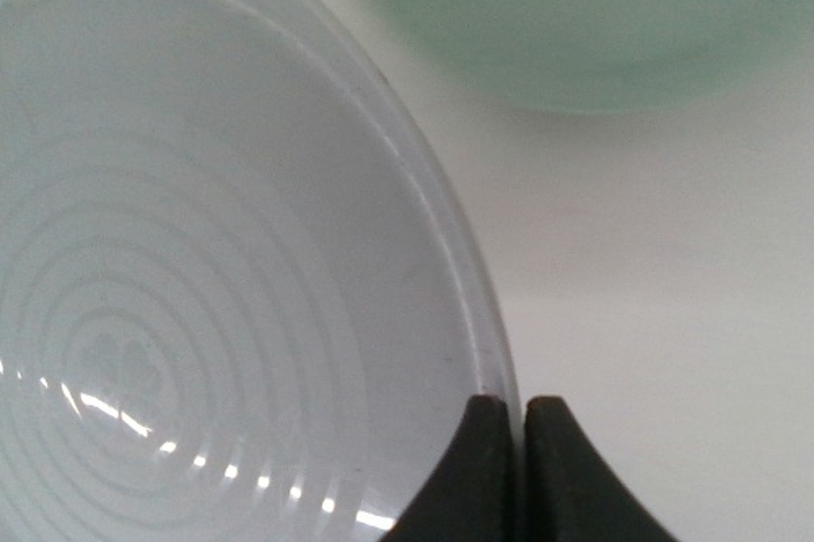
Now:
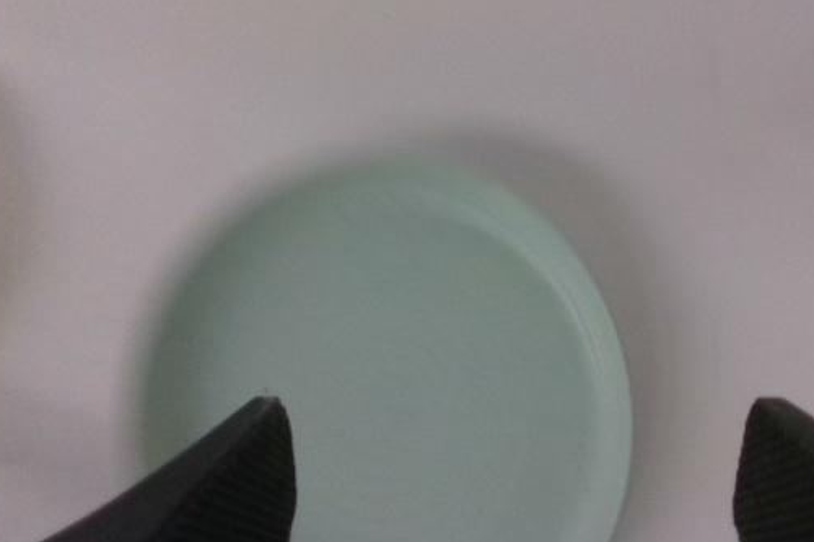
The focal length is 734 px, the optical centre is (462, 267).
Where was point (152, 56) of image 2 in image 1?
out of view
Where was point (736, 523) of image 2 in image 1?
on the gripper
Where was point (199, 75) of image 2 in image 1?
out of view
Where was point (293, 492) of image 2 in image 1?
on the gripper
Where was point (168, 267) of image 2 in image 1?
out of view
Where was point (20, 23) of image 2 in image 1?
out of view
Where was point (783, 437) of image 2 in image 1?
on the gripper
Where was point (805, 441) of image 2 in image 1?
on the gripper
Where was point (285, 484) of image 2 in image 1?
on the gripper
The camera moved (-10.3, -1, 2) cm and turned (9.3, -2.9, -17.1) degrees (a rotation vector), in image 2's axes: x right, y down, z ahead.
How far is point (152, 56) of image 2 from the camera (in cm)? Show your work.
Match in image 1: out of view, so can't triangulate
Depth by eye ≈ 32.7 cm
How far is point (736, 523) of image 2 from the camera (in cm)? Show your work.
Match in image 1: it moves with the camera, so can't triangulate
Depth by eye ≈ 11.9 cm
